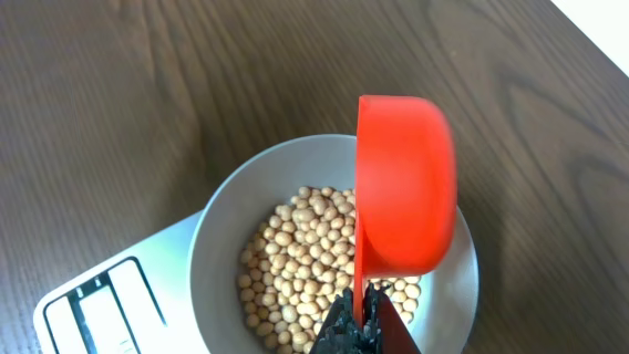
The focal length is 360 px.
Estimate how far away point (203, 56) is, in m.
0.278
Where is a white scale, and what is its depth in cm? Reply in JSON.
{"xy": [114, 324], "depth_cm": 19.0}
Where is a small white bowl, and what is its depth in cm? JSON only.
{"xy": [311, 160], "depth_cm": 17.7}
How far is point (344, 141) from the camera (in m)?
0.168
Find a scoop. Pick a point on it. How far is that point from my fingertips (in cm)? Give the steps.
Where the fingertips would meet: pixel (350, 329), depth ≈ 9.5 cm
Scoop: pixel (406, 189), depth ≈ 9.5 cm
Ahead = object depth − fingertip depth = 9.5 − 9.5 = 0.0 cm
Right of the fingertips ≈ 1.5 cm
Down from the fingertips ≈ -3.7 cm
Straight-line distance = √(ahead² + right² + down²) = √(0.0² + 1.5² + (-3.7)²) = 4.0 cm
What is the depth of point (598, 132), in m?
0.290
